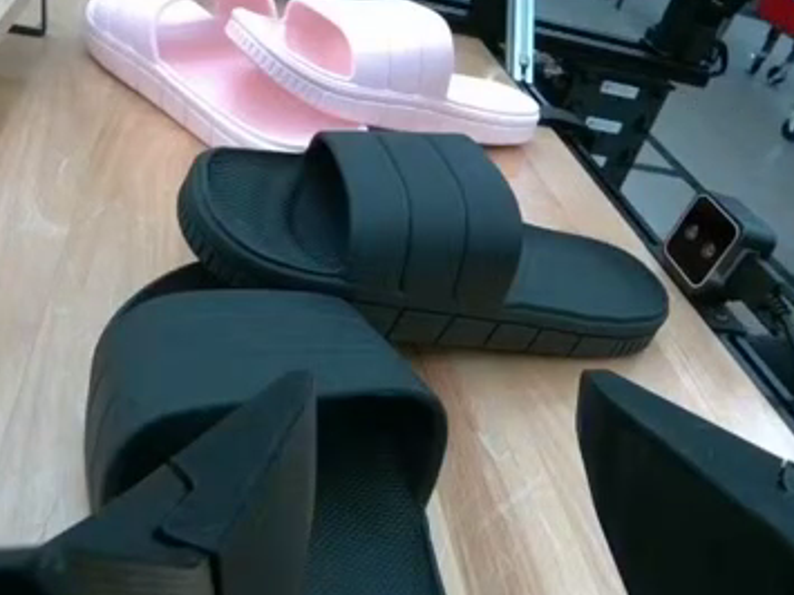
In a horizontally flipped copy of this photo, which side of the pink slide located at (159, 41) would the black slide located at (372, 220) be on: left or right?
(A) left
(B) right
(A) left
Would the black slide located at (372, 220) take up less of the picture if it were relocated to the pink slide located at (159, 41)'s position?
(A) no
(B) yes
(B) yes
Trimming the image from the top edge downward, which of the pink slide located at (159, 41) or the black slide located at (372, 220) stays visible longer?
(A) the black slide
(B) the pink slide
(A) the black slide
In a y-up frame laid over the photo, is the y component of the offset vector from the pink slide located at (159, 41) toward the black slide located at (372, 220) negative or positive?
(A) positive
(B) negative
(B) negative
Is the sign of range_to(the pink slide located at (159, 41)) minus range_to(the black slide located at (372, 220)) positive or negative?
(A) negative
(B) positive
(B) positive
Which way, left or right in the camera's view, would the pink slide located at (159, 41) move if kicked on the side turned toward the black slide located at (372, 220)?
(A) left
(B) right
(A) left
